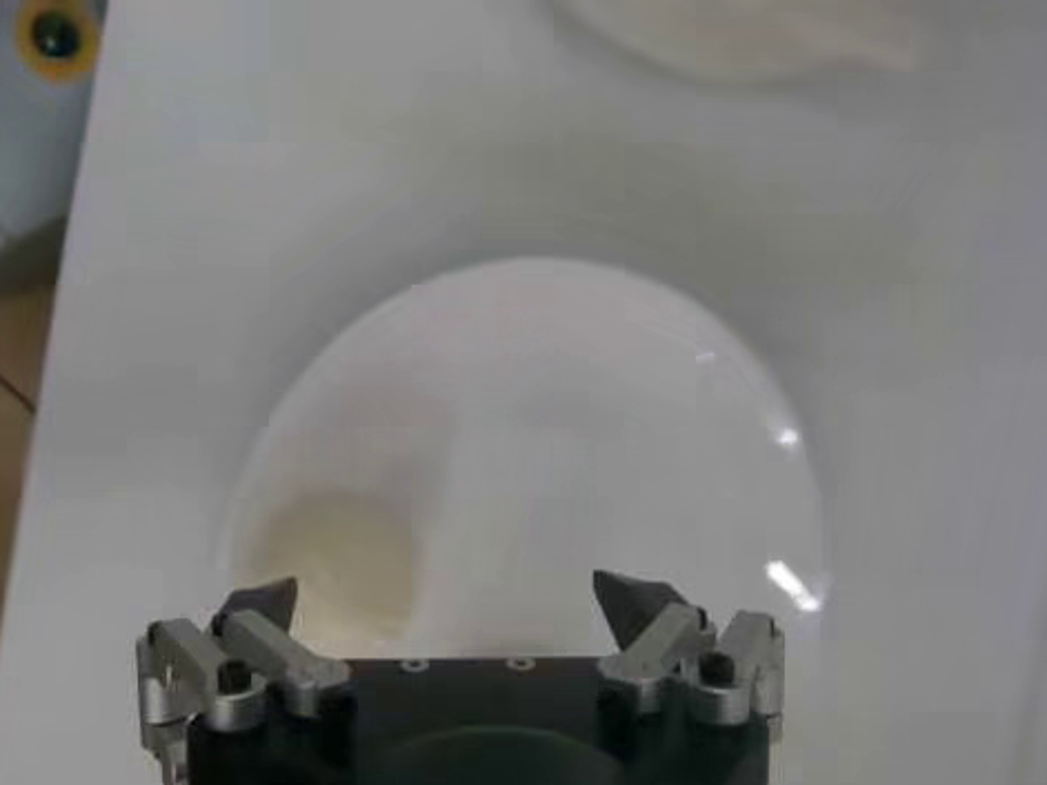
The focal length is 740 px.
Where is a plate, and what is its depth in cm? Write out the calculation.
Pixel: (590, 448)
Endpoints: (250, 460), (804, 453)
Size in pixels = sqrt((804 - 250)**2 + (460 - 453)**2) = 554 px
Real size ~ 28.3 cm
Distance = focal length * real size / size in pixels = 740 * 28.3 / 554 = 37.8 cm
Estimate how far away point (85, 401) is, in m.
0.336
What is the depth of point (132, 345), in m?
0.338
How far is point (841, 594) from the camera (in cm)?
41.8
